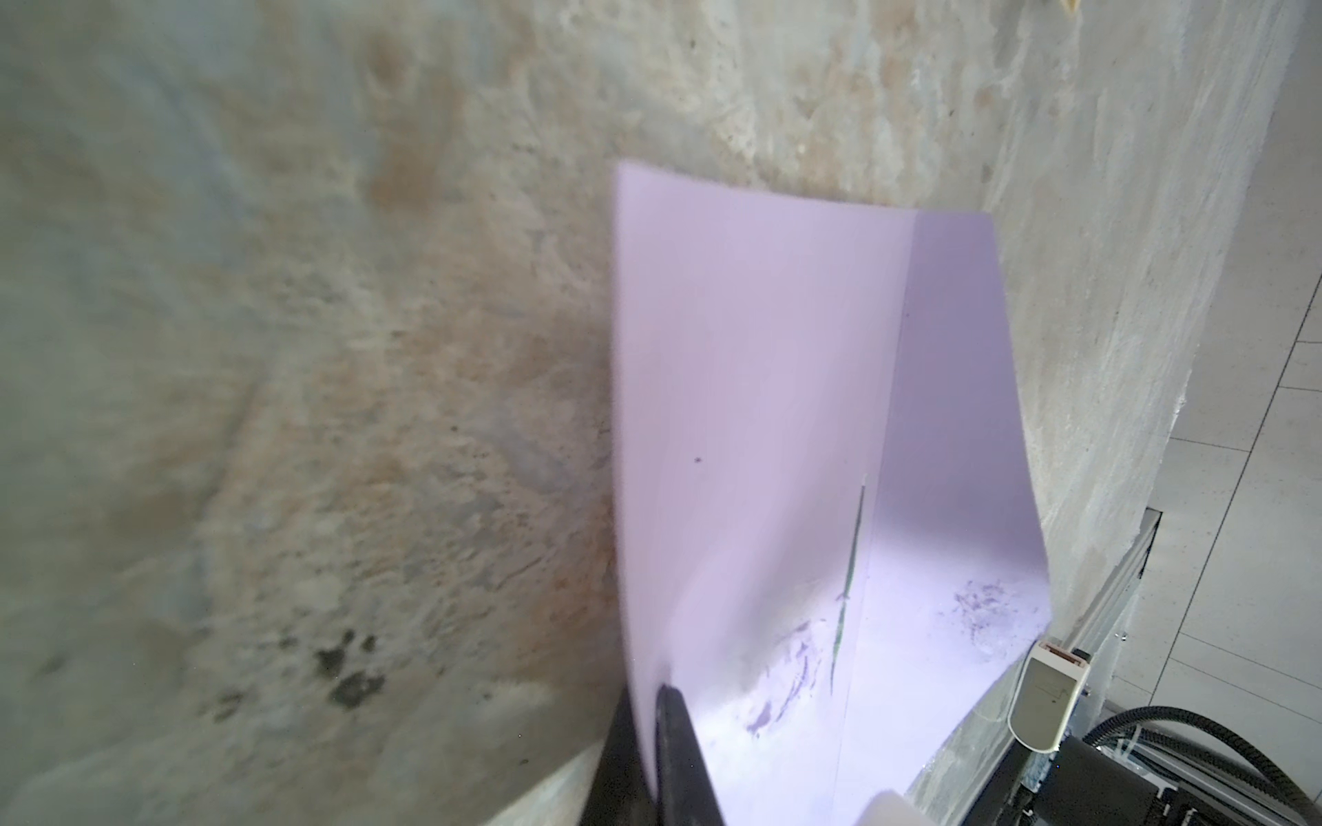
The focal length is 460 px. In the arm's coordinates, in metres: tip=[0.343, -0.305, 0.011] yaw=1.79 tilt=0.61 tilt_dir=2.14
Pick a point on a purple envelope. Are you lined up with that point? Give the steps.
Purple envelope: pixel (833, 557)
Going straight down, the gripper lands at: (626, 697)
Gap right in the image ≈ 0.062 m
Gap up in the image ≈ 0.013 m
Image right, in the arm's axes = (cos(yaw), sin(yaw)) = (cos(1.79), sin(1.79)) = (-0.217, 0.976)
Image up, in the arm's axes = (-sin(yaw), cos(yaw)) = (-0.976, -0.217)
Move = gap right × image right + gap up × image up = 0.062 × (-0.217, 0.976) + 0.013 × (-0.976, -0.217) = (-0.026, 0.058) m
New position = tip + move = (0.343, -0.305) + (-0.026, 0.058) = (0.317, -0.247) m
Distance to move = √((-0.026)² + 0.058²) = 0.064 m
Lined up (within 0.02 m)? 0.064 ≥ 0.02, so no
